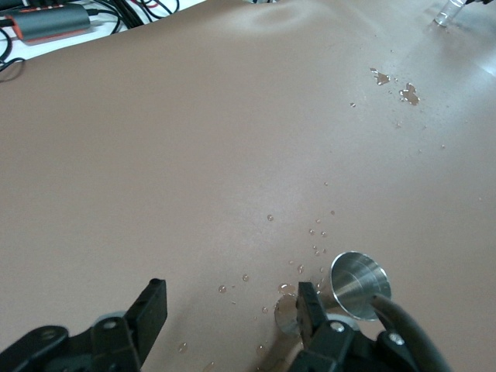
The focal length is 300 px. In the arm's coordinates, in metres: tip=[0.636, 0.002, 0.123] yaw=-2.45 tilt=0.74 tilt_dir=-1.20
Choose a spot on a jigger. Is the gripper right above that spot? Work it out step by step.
Jigger: pixel (358, 284)
Where the gripper would land: (201, 339)
Gap right in the picture: about 0.103 m
Gap up in the picture: about 0.027 m
Picture right, in the arm's axes = (cos(yaw), sin(yaw)) = (cos(-2.45), sin(-2.45)) = (-0.770, -0.638)
Picture up, in the arm's axes = (-sin(yaw), cos(yaw)) = (0.638, -0.770)
Move = gap right * picture right + gap up * picture up = 0.103 * (-0.770, -0.638) + 0.027 * (0.638, -0.770) = (-0.062, -0.087) m
Target = tip + move = (0.636, 0.002) + (-0.062, -0.087) = (0.574, -0.085) m
Distance to move = sqrt((-0.062)^2 + (-0.087)^2) = 0.107 m
Lined up (within 0.02 m)? 0.107 >= 0.02, so no
